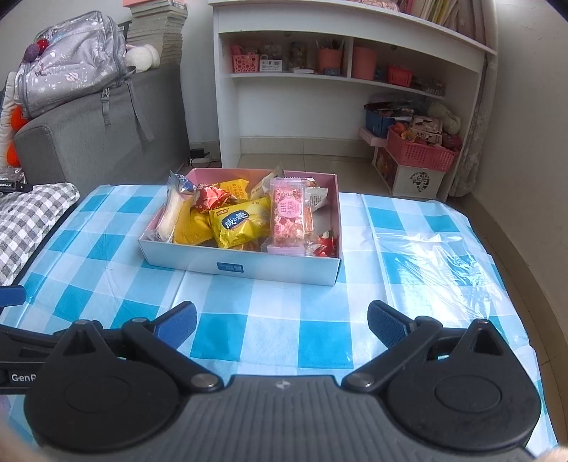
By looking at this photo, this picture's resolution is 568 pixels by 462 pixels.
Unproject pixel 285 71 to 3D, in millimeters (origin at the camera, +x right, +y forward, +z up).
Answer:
(17, 946, 714)

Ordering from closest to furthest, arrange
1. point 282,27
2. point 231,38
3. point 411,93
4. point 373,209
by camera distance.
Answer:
point 373,209 → point 282,27 → point 231,38 → point 411,93

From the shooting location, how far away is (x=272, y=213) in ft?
0.96

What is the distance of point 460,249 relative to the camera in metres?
0.35

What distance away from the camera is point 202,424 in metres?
0.04

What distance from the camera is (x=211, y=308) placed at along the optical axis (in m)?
0.29

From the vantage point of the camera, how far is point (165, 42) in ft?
2.39

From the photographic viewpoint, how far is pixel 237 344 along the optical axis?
0.827 feet

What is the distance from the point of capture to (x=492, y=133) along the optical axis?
0.74 metres

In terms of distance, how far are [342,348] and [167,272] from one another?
0.778 feet

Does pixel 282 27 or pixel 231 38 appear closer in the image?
pixel 282 27

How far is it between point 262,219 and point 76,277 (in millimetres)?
294

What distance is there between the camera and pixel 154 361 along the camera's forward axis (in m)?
0.06

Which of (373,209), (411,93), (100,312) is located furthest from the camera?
(411,93)

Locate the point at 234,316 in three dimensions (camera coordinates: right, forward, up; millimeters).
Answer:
(-52, 277, -81)

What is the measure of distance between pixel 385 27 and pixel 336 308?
0.87 meters

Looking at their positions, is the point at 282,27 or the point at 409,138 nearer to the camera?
the point at 282,27

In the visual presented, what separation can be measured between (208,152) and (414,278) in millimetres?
1197

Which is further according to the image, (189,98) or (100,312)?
(189,98)

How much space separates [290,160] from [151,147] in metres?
0.69

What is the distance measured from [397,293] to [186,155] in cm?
117.2

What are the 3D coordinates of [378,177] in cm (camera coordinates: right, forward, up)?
(46.6, 119.6, 31.1)

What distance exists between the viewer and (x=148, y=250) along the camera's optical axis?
1.022ft
